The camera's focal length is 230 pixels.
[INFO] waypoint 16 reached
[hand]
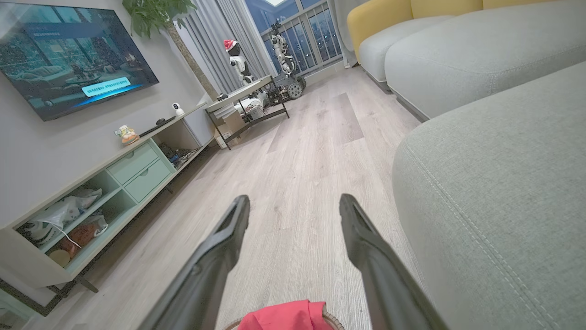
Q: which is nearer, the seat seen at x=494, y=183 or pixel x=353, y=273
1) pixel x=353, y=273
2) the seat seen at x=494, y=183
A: 2
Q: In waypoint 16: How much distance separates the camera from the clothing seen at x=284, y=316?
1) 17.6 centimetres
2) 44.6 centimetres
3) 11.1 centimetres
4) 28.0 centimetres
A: 2
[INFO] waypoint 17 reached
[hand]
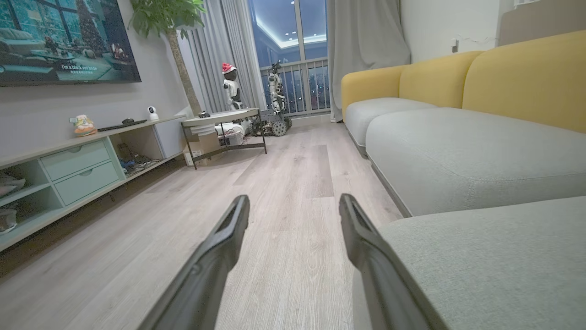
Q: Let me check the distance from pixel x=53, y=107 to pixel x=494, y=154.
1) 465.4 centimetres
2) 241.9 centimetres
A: 2
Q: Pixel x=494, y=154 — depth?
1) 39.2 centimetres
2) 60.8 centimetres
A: 2
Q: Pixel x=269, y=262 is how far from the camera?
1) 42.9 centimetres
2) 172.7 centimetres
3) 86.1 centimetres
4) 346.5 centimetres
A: 3
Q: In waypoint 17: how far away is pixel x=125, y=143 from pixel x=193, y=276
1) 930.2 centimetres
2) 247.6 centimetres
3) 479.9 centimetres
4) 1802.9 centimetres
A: 2
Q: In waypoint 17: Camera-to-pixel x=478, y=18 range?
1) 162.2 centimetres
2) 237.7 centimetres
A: 1
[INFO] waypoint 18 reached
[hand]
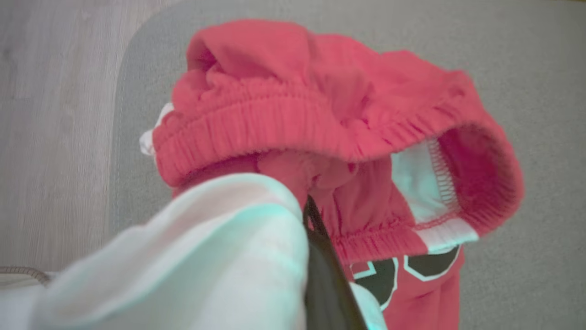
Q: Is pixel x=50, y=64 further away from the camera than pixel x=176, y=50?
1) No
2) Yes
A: 2
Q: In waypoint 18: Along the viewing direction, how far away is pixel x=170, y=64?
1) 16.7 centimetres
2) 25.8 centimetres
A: 2
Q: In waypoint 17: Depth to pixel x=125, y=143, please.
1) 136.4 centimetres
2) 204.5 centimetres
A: 2
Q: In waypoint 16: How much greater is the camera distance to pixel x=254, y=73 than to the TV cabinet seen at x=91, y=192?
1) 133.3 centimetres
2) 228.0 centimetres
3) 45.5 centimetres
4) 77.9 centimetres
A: 2
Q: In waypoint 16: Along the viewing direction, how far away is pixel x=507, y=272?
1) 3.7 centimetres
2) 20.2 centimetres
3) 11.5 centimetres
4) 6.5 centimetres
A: 2
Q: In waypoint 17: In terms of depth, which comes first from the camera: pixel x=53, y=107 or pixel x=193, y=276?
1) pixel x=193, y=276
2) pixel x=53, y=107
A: 1
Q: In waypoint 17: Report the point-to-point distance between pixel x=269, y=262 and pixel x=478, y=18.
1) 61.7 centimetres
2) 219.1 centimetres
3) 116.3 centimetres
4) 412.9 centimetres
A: 2
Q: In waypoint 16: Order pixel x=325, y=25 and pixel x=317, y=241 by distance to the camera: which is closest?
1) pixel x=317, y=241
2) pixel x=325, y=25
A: 1
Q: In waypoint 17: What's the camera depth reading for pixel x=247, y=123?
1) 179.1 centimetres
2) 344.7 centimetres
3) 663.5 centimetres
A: 2
